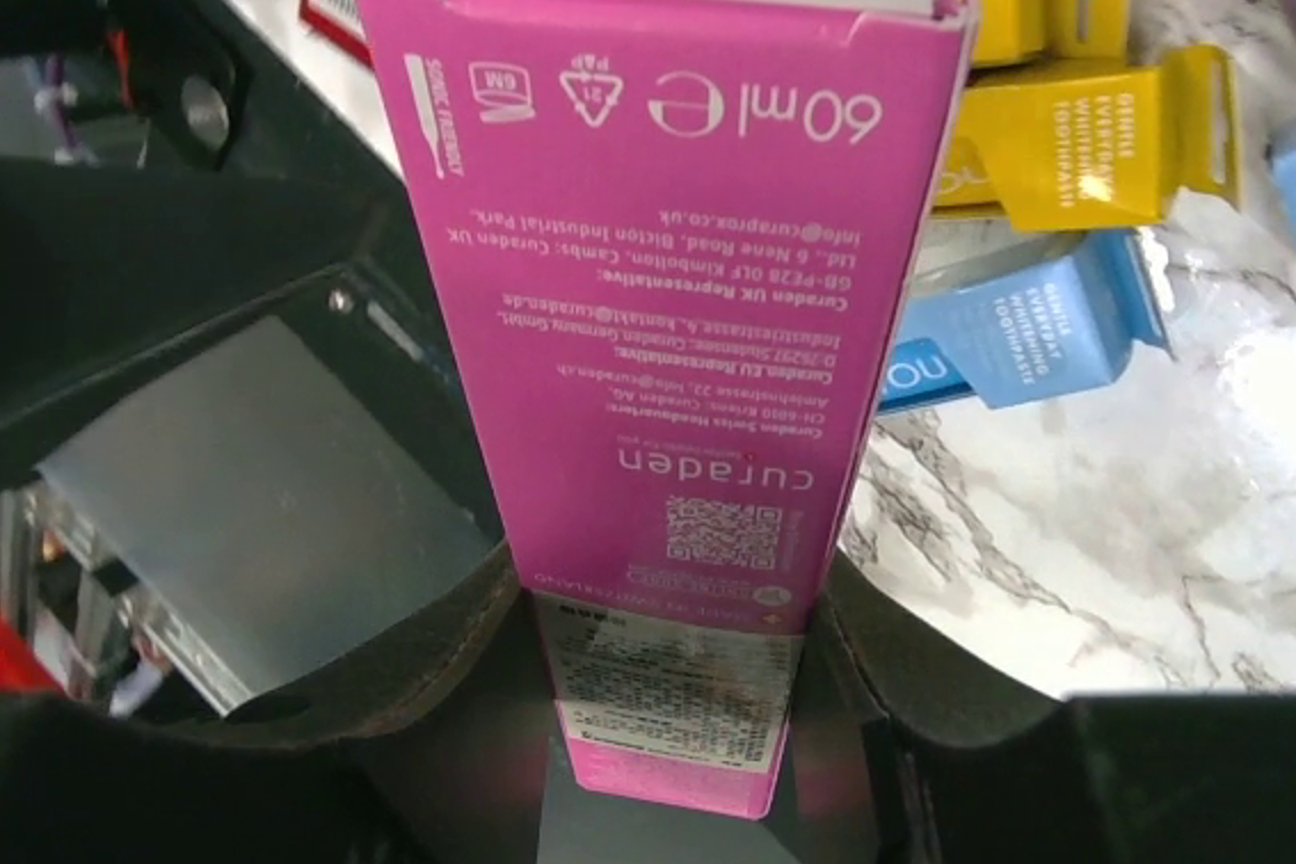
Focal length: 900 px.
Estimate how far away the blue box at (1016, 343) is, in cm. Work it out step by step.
Physical size ~ 4.2 cm
Endpoints: (997, 252), (1029, 401)
Size in pixels = sqrt((1029 - 997)**2 + (401 - 252)**2) = 152 px
Depth = focal length * physical size / size in pixels = 900 * 4.2 / 152 = 24.9 cm
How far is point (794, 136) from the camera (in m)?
0.05
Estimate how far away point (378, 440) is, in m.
0.46
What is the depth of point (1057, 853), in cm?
3.8
